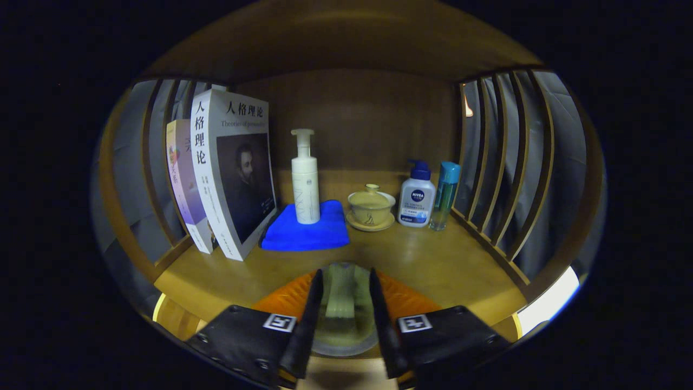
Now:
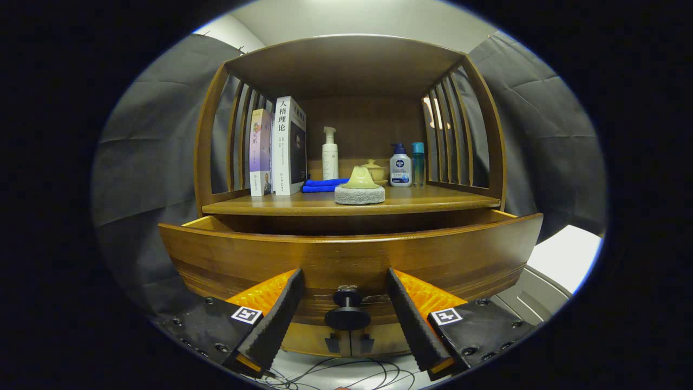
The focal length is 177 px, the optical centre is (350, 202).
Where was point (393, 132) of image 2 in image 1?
[411, 131]
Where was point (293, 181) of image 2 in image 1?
[245, 235]
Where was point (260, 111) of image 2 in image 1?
[173, 126]
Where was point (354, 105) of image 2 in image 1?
[351, 83]
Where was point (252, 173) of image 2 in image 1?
[188, 226]
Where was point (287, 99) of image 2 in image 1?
[206, 98]
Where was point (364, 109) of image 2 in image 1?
[367, 89]
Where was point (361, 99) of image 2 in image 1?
[363, 73]
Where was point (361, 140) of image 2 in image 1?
[359, 141]
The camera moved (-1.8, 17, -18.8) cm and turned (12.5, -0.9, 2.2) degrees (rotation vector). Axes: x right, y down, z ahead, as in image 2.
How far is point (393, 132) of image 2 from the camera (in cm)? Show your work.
In image 1: (411, 131)
Lens distortion: too large to triangulate
Depth: about 54.8 cm
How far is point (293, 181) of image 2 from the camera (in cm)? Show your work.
In image 1: (245, 235)
Lens distortion: too large to triangulate
Depth: about 39.9 cm
